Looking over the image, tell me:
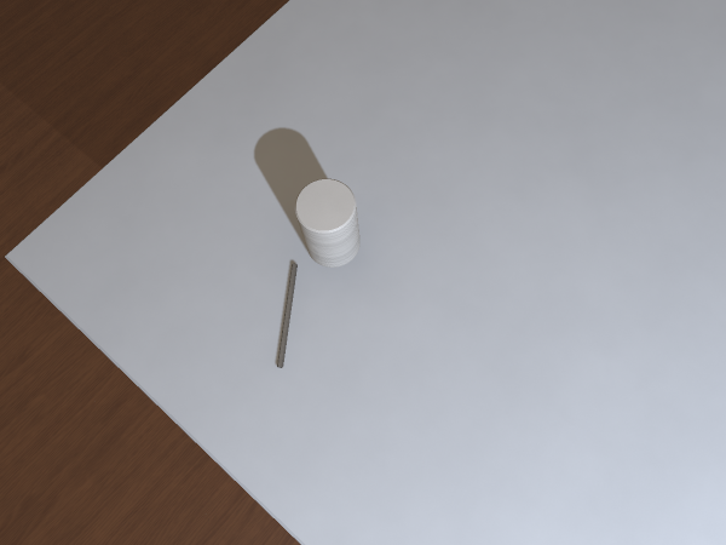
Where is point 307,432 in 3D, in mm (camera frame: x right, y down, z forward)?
(-36, 104, 375)

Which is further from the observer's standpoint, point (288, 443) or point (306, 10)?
point (306, 10)

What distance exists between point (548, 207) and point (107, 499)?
1.209 m

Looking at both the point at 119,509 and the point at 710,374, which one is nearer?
the point at 710,374

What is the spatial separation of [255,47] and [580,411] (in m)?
0.383

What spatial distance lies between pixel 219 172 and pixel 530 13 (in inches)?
11.58

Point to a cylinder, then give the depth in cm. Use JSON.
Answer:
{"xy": [328, 222], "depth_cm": 36.5}

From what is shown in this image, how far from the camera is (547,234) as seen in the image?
1.377ft

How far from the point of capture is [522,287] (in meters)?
0.406

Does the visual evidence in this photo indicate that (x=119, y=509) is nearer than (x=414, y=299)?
No

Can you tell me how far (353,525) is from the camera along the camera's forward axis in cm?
35.3

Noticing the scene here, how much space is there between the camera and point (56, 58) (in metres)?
1.722

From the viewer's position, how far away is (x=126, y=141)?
1.602 metres

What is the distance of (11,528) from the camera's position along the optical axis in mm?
1239

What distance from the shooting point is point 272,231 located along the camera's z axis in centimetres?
43.0

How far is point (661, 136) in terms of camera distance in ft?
1.463

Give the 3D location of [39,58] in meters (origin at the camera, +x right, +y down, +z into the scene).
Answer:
(-0.965, -0.636, 1.725)

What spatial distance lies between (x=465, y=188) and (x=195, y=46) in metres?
1.526
